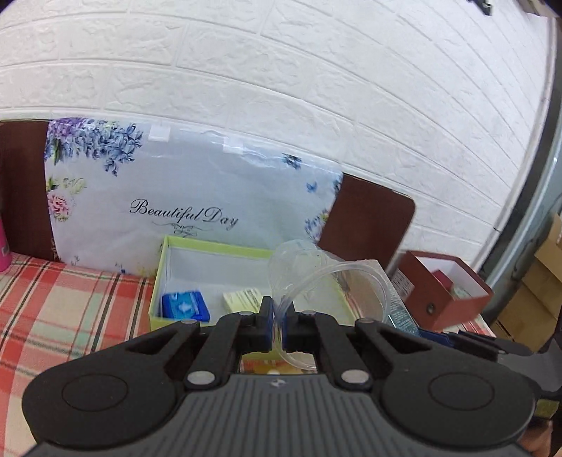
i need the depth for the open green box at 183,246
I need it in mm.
approximately 390 mm

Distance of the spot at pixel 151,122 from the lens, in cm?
approximately 30.9 cm

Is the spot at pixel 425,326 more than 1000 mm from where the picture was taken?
no

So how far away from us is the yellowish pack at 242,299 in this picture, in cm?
approximately 41.2 cm

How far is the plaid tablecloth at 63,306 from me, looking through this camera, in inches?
approximately 11.3 in

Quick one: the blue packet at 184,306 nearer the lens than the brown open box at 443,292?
yes

